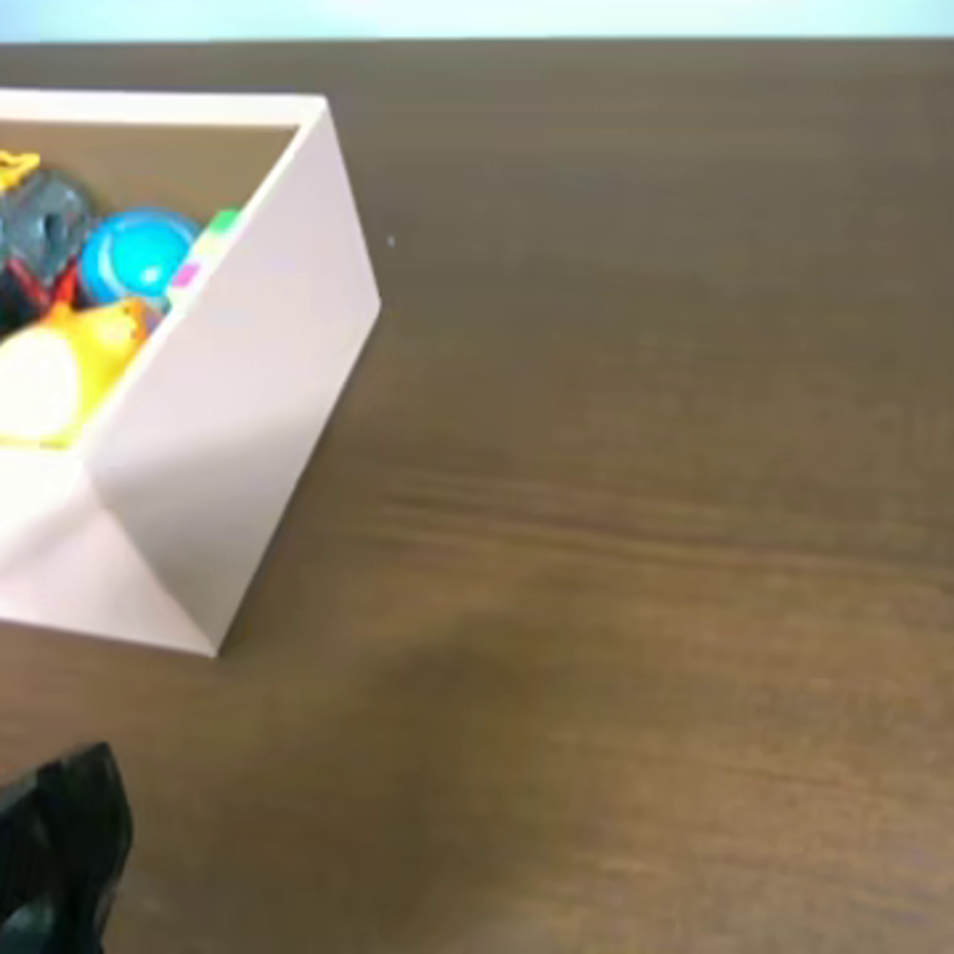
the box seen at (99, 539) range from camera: 248 millimeters
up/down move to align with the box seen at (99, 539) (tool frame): down by 49 millimeters
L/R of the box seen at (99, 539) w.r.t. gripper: left
